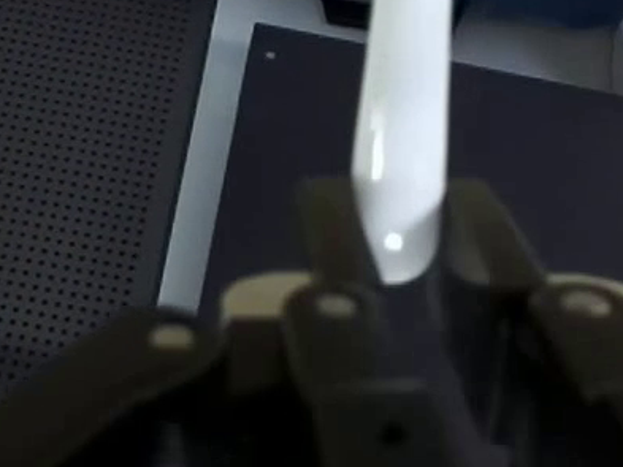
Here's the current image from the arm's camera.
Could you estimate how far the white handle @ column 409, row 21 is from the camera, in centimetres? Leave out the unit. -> 15.7
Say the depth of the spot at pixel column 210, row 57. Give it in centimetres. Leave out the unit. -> 97.3
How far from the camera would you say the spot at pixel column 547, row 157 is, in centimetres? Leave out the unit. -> 93.1
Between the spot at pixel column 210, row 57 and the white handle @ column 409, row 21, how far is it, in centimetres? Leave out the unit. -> 83.1
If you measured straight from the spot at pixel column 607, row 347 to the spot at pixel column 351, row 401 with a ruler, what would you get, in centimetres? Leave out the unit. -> 3.3
